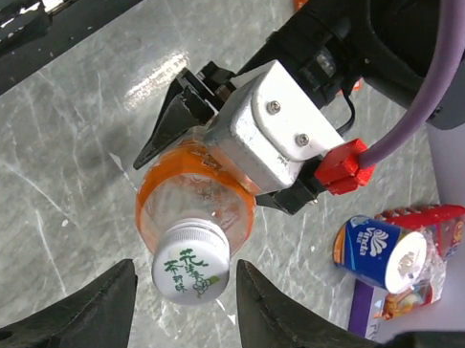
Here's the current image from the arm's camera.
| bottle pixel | (195, 201) |
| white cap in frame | yep |
